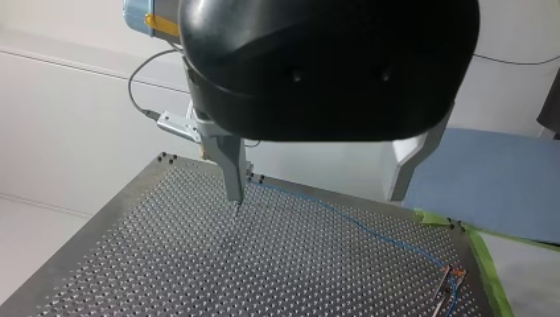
> Does the camera see the spot at (x=398, y=245) from a shorter distance than the spot at (x=531, y=226)? (Y/N)
Y
> Hey, which is nearer the camera, the spot at (x=64, y=60) or the spot at (x=275, y=247)?
the spot at (x=275, y=247)
> Next, the distance between the spot at (x=83, y=103) and the spot at (x=65, y=169). Roughly is fine.
1 foot
> distance camera the spot at (x=65, y=169)
Roughly is fine.
6 feet
